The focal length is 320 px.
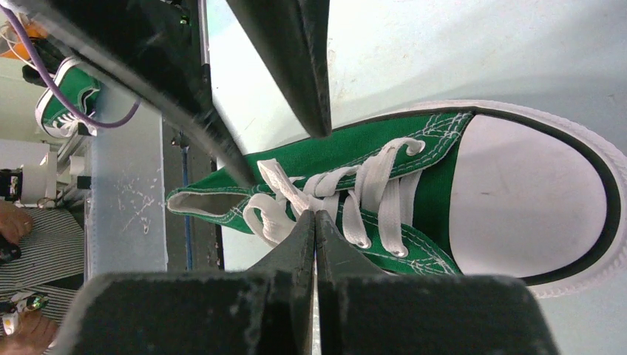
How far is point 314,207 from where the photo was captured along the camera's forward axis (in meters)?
0.16

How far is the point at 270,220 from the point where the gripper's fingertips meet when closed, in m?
0.03

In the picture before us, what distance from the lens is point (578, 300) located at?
136 millimetres

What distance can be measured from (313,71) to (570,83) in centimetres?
12.1

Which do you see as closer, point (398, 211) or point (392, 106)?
point (398, 211)

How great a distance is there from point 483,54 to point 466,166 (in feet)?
0.24

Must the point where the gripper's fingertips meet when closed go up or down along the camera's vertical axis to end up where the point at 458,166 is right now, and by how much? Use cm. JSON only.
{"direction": "up", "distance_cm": 2.3}

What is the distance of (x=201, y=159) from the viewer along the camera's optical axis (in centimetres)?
36.2

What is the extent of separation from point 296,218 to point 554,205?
10.8 centimetres

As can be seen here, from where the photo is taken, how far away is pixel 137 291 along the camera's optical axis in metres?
0.03

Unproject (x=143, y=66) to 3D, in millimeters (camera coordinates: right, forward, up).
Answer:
(-40, 73, 26)

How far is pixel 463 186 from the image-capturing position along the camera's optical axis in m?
0.13

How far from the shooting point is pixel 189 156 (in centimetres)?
38.1

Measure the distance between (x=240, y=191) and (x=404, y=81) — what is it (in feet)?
0.43

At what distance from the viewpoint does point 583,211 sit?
0.348 ft

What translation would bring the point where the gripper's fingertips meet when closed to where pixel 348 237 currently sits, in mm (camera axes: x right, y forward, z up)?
(16, 0, -10)

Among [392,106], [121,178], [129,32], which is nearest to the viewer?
[129,32]

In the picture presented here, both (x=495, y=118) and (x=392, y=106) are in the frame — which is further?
(x=392, y=106)

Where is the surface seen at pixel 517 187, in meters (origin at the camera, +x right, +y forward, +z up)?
(0.075, 0.118, -0.004)

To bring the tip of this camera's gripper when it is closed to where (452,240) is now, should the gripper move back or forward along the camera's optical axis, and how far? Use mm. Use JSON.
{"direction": "back", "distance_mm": 20}

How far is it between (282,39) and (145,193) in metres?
0.45

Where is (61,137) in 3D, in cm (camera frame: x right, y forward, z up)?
(-60.8, 75.1, 9.7)

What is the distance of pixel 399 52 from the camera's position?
0.656ft

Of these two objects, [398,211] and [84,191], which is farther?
[84,191]

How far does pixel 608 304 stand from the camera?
129 mm

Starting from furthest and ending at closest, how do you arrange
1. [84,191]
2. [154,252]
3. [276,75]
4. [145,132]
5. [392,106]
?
[84,191], [145,132], [154,252], [392,106], [276,75]

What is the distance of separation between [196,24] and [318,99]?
344 mm
